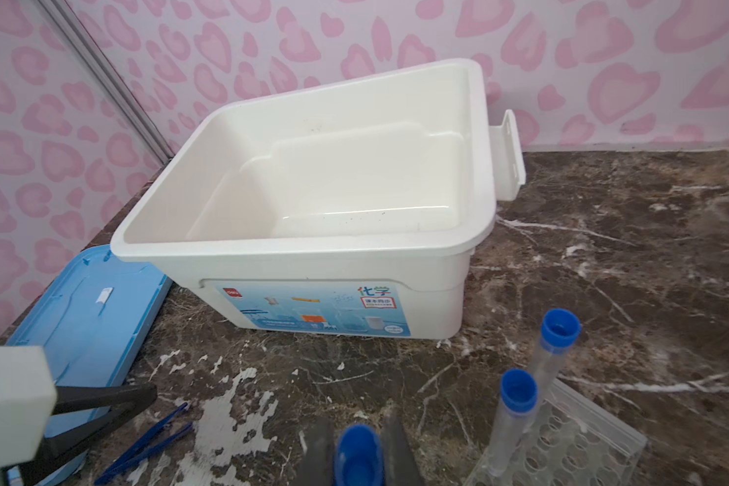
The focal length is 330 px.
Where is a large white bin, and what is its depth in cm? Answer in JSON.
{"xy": [316, 213], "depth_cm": 50.0}
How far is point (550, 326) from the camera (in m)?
0.166
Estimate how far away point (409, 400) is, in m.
0.314
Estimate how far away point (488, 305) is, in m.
0.352
